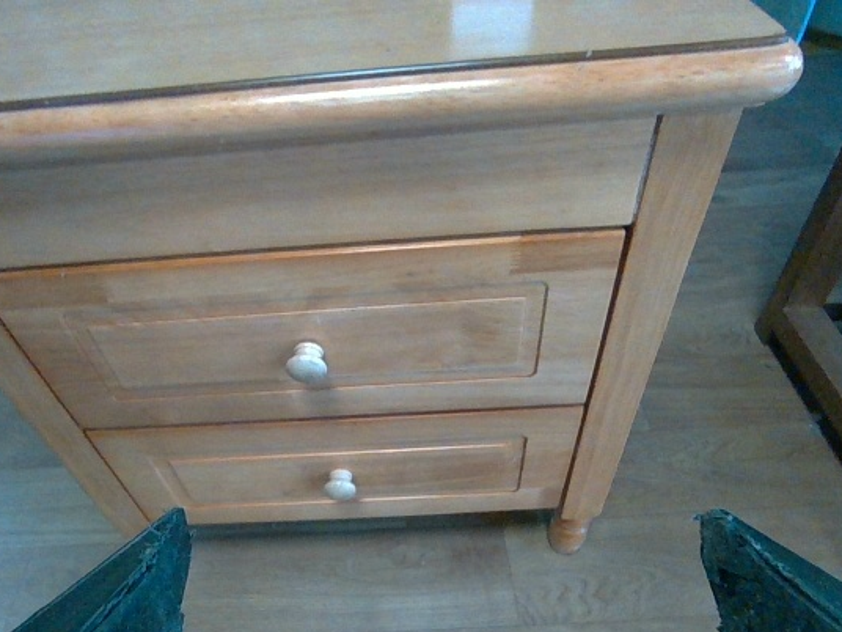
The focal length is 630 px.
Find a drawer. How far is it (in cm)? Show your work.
Position in the image: (472, 323)
Endpoints: (27, 352), (604, 316)
Size in the image = sqrt((604 - 27)^2 + (352 - 316)^2) = 578 px
Physical size: about 37.2 cm
Depth = focal length * physical size / size in the image = 630 * 37.2 / 578 = 40.5 cm
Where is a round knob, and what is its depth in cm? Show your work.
Position in the image: (308, 368)
Endpoints: (298, 381), (319, 346)
Size in the image = sqrt((319 - 298)^2 + (381 - 346)^2) = 41 px
Physical size: about 2.6 cm
Depth = focal length * physical size / size in the image = 630 * 2.6 / 41 = 40.0 cm
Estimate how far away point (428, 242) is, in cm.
34.6
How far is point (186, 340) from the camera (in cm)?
40.0
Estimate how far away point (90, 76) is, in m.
0.304
